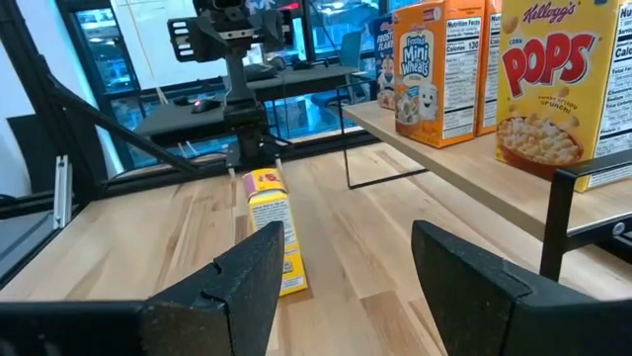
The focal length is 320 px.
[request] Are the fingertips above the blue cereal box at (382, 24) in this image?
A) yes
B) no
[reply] B) no
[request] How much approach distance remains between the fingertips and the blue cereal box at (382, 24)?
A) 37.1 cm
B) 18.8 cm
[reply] A) 37.1 cm
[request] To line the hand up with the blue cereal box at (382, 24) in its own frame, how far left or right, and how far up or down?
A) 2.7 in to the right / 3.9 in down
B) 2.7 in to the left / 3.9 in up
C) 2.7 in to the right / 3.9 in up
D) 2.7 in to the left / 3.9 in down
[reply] C) 2.7 in to the right / 3.9 in up
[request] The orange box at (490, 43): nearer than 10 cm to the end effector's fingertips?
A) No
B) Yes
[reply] A) No
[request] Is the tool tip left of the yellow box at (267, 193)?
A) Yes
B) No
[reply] B) No
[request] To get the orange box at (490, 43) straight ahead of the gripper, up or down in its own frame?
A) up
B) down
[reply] A) up
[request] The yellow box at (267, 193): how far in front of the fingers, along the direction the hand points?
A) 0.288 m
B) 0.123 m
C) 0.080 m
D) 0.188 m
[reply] D) 0.188 m
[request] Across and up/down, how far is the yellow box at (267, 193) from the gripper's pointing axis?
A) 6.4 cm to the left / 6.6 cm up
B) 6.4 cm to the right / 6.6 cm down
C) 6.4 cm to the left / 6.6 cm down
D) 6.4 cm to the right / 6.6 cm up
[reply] C) 6.4 cm to the left / 6.6 cm down
